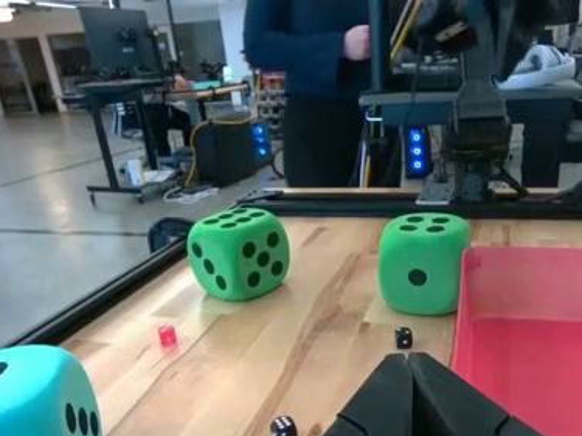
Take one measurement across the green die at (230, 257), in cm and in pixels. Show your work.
Physical size ~ 10.4 cm
Endpoints: (193, 270), (285, 239)
Size in the image = sqrt((285 - 193)**2 + (270 - 239)**2) = 97 px
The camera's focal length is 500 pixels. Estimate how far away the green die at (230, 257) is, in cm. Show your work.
Distance from the camera = focal length * physical size / size in the image = 500 * 10.4 / 97 = 53.6 cm
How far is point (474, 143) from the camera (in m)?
0.690
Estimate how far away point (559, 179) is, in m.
1.029
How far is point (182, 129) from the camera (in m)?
4.738
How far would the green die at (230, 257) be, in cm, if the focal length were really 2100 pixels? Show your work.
Distance from the camera = focal length * physical size / size in the image = 2100 * 10.4 / 97 = 225.2 cm
